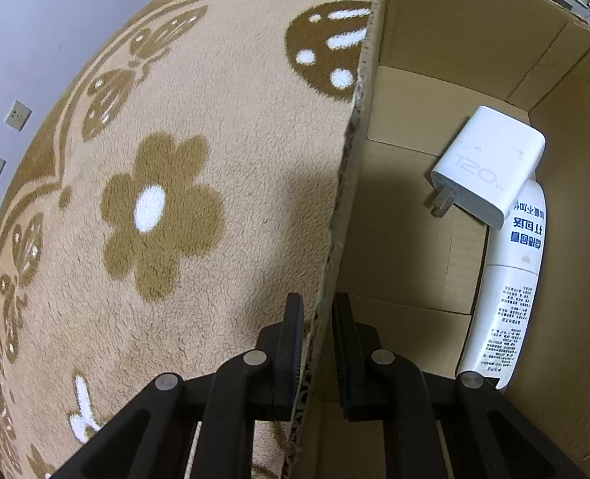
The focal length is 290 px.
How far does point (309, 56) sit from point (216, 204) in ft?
0.440

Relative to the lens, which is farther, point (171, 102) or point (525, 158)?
point (171, 102)

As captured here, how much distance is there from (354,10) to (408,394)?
27.8 cm

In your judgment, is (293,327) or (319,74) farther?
(319,74)

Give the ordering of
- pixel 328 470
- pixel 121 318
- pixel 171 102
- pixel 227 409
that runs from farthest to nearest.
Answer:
pixel 171 102 → pixel 121 318 → pixel 328 470 → pixel 227 409

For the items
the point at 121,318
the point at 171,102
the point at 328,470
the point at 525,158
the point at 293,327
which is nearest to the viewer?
the point at 293,327

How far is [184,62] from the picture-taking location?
218 millimetres

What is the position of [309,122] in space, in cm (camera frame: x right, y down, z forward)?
(0.9, -7.8, 18.3)

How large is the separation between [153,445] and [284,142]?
0.176 metres

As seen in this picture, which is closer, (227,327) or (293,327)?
(293,327)

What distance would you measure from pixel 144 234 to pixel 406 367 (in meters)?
0.187

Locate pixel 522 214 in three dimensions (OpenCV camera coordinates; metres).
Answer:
(0.136, -0.014, 0.134)

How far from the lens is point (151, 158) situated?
20.1 cm

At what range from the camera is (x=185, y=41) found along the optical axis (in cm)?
22.6

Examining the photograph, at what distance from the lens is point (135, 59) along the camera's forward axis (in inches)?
9.59

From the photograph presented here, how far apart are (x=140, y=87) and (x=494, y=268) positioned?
327mm

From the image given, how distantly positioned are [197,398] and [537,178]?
0.232m

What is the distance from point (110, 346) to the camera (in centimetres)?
17.9

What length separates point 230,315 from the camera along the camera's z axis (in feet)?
0.557

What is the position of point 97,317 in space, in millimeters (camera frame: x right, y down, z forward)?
(-157, 63, 185)

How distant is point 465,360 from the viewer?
5.45 inches

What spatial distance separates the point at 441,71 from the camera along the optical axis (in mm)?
164

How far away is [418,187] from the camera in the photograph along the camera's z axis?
0.165 m
